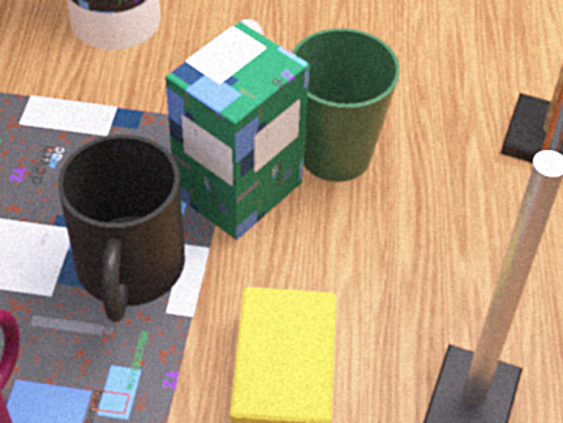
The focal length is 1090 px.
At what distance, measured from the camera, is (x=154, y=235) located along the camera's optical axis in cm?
69.9

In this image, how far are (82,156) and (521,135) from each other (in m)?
0.339

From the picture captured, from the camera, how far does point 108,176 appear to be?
2.468 ft

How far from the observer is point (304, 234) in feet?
2.601

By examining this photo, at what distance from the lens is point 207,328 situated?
0.742 metres

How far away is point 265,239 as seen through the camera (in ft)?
2.589

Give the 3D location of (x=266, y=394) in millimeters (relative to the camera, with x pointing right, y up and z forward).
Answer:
(-9, -112, 671)

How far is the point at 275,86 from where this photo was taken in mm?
707

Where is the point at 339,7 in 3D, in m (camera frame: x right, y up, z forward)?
(0.051, 0.178, 0.945)

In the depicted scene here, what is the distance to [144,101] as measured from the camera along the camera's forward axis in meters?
0.870

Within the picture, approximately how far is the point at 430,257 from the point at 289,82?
170mm

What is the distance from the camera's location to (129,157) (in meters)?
0.740

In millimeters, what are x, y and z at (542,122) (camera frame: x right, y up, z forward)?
(205, 70, 847)

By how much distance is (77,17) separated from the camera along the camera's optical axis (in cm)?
89.2
